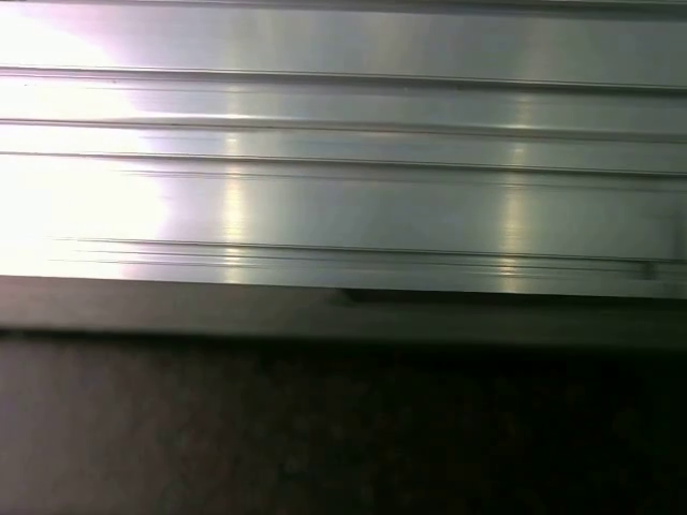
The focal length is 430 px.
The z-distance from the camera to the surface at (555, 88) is 19.2 centimetres.
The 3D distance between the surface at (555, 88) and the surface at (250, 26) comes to 14.2 centimetres.
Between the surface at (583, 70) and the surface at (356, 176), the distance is 11.4 centimetres.
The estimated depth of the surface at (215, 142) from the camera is 19.6 centimetres.
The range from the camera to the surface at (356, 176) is 19.7 centimetres.
